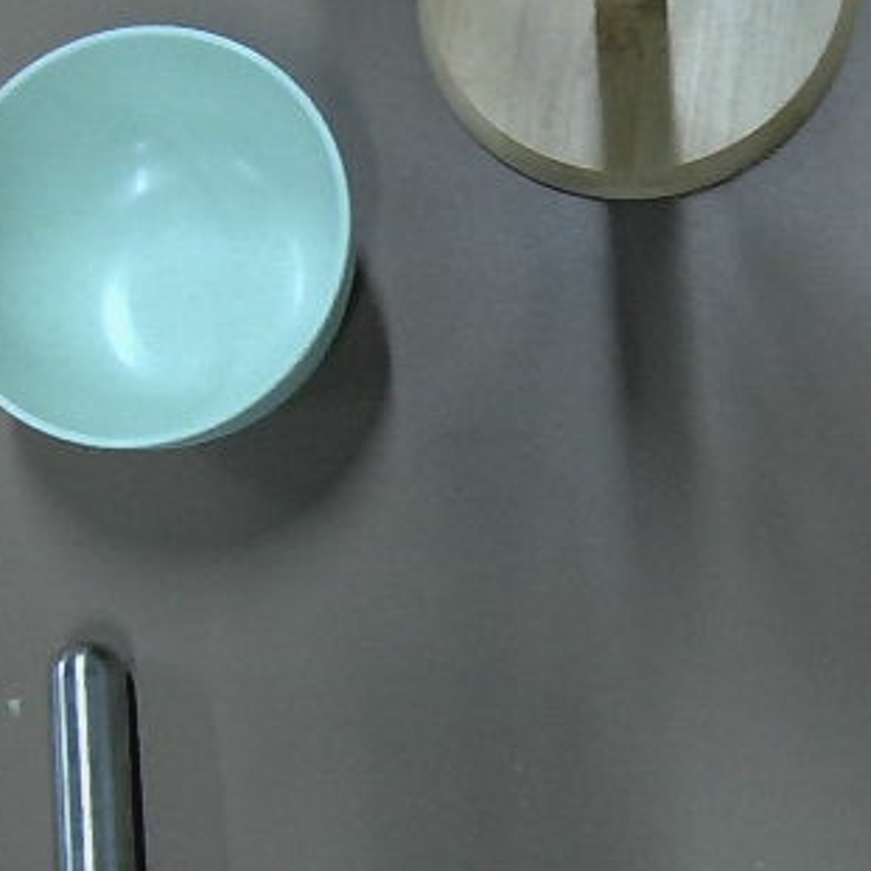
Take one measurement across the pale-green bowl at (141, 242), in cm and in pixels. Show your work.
True span ~ 13.1 cm
Edges: (140, 26), (140, 446)
Span in pixels = 446 - 26 = 420 px
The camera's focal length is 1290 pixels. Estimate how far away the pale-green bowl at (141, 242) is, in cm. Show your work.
Distance from the camera = focal length * true span / span in pixels = 1290 * 13.1 / 420 = 40.2 cm
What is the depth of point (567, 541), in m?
0.425
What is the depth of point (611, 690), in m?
0.418
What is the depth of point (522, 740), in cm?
42.0
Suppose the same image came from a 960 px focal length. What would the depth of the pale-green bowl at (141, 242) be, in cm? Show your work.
Distance from the camera = focal length * true span / span in pixels = 960 * 13.1 / 420 = 29.9 cm
